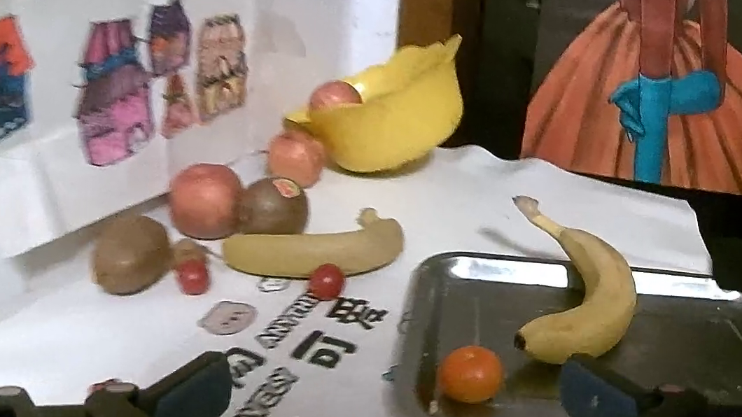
When the tray seen at x=696, y=334 is dragged toward the photo's centre, which side of it leads, right or left?
a) left
b) right
a
Placing a thin print of this photo face down on a lightbox and looking down through the paper, which side would the tray seen at x=696, y=334 appear on: right or left?
a) left
b) right
a
